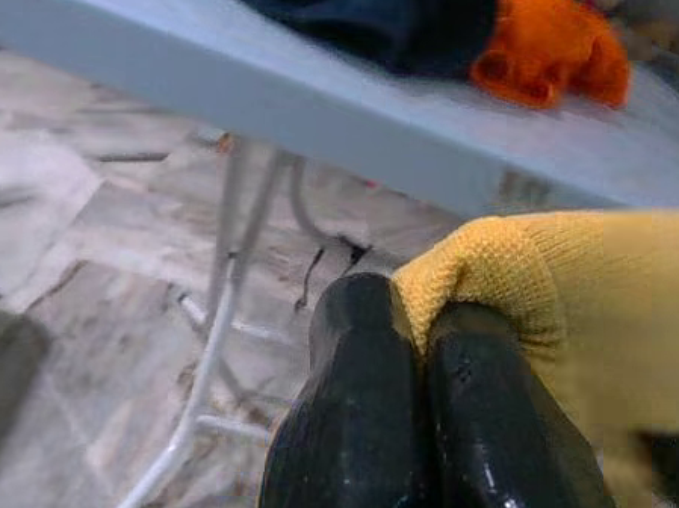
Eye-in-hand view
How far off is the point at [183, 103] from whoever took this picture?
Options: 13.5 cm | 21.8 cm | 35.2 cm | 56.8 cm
35.2 cm
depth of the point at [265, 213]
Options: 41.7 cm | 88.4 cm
88.4 cm
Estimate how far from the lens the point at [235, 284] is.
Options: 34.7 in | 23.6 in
34.7 in
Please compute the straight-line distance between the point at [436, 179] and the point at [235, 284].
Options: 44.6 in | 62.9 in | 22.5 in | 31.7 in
22.5 in
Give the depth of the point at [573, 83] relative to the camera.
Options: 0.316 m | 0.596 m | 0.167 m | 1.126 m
0.596 m
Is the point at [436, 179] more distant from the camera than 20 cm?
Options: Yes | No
Yes
